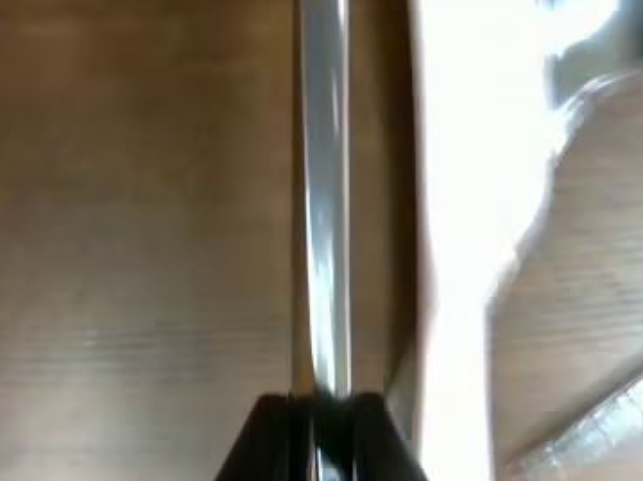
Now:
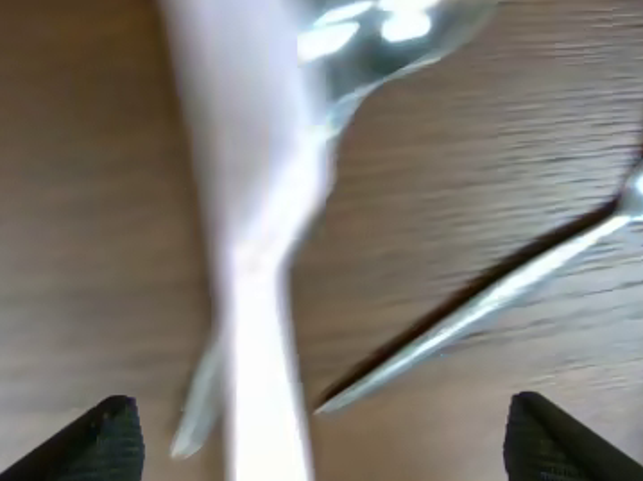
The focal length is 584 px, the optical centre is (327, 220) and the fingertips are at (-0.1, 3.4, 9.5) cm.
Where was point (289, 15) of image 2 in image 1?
out of view
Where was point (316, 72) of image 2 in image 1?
[548, 67]
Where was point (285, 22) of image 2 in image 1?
out of view
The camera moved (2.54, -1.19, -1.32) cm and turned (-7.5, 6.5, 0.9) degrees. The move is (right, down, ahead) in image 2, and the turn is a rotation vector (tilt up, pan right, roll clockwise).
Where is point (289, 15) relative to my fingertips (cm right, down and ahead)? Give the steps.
Match in image 1: out of view, so can't triangulate
Depth by eye ≈ 9.3 cm
Right of the camera = (x - centre x) * depth / focal length = (289 - 327) * 9.3 / 584 = -0.6 cm
Down from the camera = (y - centre y) * depth / focal length = (15 - 220) * 9.3 / 584 = -3.3 cm
Offset = (right, down, depth) - fingertips = (-0.6, -3.3, 9.3) - (-0.1, 3.4, 9.5) = (-0.5, -6.7, -0.2) cm
Is that point where the fingertips would close? no
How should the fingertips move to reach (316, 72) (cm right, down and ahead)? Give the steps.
Match in image 1: (548, 67)
Lens distortion: small
Without the rotation = (548, 67) rotated by (7.5, -6.5, -0.9) degrees = (480, -14)
Shift in x = 480 - 316 = 164 px
Pixels from centre = 480 - 327 = 153 px
Depth = (focal length * move right - pixels from centre * move ahead) / shift = (584 * 2.54 - 153 * (-1.32)) / 164 = (1483.36 - (-201.96)) / 164 = 1685.32 / 164 = 10.3 cm
Right of the camera = (x - centre x) * depth / focal length = (316 - 327) * 10.3 / 584 = -0.2 cm
Down from the camera = (y - centre y) * depth / focal length = (72 - 220) * 10.3 / 584 = -2.6 cm
Offset = (right, down, depth) - fingertips = (-0.2, -2.6, 10.3) - (-0.1, 3.4, 9.5) = (-0.1, -6.0, 0.8) cm
Is that point where the fingertips would close? no
